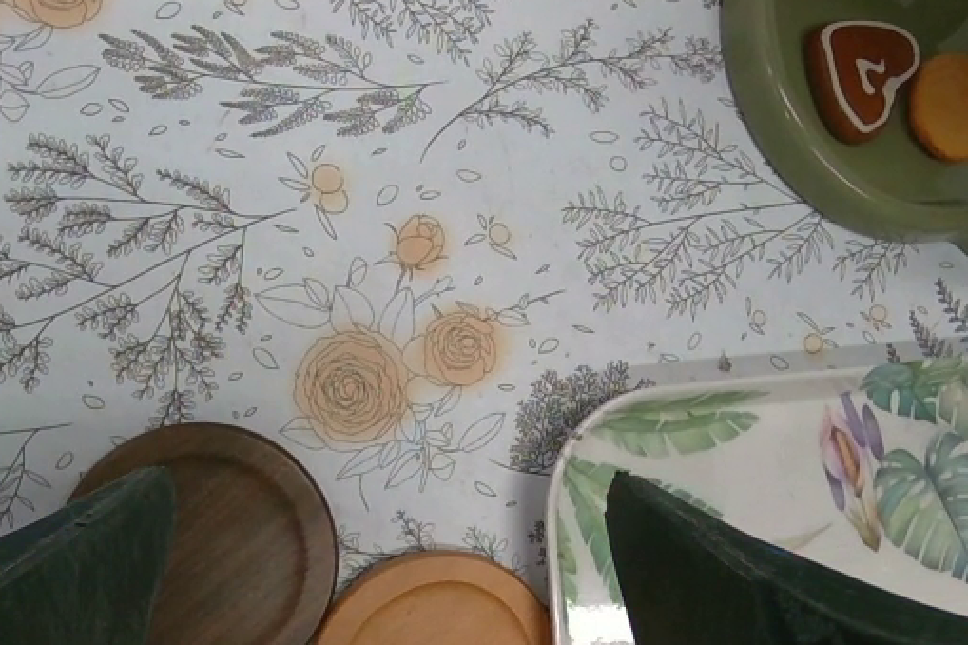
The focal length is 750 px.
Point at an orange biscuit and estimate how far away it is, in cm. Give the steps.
Location: (951, 117)
Edges: (953, 54), (953, 160)
Span in the image = 160 − 54 = 106 px
True span ≈ 4.4 cm
Depth = focal length × true span / span in the image = 750 × 4.4 / 106 = 31.1 cm
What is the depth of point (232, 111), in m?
0.25
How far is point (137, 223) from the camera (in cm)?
24.2
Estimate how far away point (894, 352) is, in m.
0.30
